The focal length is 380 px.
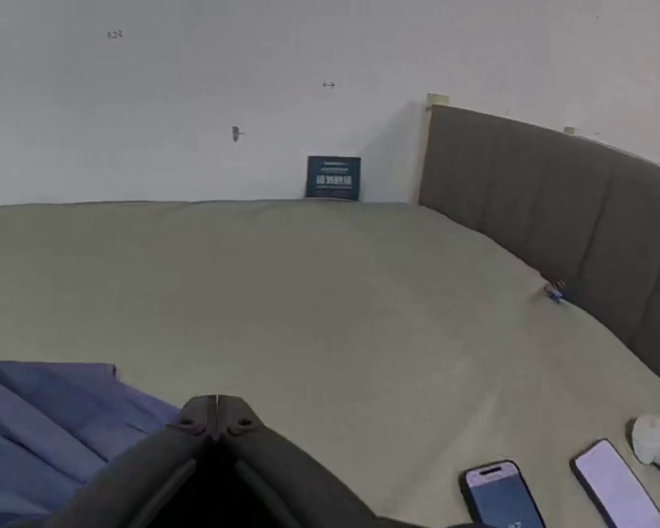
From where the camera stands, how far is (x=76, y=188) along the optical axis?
0.881m

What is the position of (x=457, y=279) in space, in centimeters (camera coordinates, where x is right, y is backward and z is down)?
(23.8, -69.2, 3.0)

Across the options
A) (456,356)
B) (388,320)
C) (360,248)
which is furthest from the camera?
(360,248)

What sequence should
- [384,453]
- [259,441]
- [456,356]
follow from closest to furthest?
[259,441]
[384,453]
[456,356]

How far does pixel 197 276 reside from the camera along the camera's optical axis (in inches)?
23.85

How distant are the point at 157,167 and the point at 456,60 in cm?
103.7

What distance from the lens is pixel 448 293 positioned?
0.647m

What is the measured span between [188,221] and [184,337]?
1.392 ft

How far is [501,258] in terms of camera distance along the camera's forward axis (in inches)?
30.22

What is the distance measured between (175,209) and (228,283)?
1.295 ft

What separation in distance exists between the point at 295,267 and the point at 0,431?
52.6cm

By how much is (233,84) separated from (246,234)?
458 mm

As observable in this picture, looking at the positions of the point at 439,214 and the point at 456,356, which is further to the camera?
the point at 439,214

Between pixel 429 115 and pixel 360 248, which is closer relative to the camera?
pixel 360 248

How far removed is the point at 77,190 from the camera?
88.6 cm

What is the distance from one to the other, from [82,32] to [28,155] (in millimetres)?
386

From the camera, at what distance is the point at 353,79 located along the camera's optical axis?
3.431ft

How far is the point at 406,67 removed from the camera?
1087 mm

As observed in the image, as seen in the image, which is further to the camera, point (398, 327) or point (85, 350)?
point (398, 327)

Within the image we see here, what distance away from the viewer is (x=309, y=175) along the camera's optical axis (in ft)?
3.696

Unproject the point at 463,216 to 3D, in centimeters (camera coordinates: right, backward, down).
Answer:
(35.7, -97.2, -11.6)

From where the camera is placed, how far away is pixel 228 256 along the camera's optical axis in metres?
0.684

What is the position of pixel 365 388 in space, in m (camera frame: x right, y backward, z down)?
(0.047, -0.440, 0.146)
